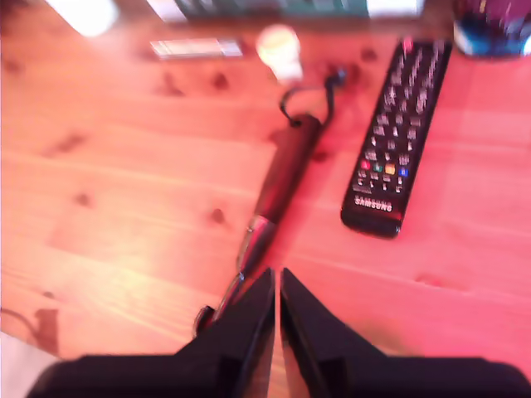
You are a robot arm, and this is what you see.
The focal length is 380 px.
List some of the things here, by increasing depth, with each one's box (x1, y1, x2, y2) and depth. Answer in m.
- black Samsung remote control: [341, 39, 452, 237]; 0.275 m
- blue glossy object: [454, 22, 531, 57]; 0.305 m
- dark wooden handle tool: [194, 114, 323, 333]; 0.312 m
- white plastic object: [256, 24, 303, 81]; 0.346 m

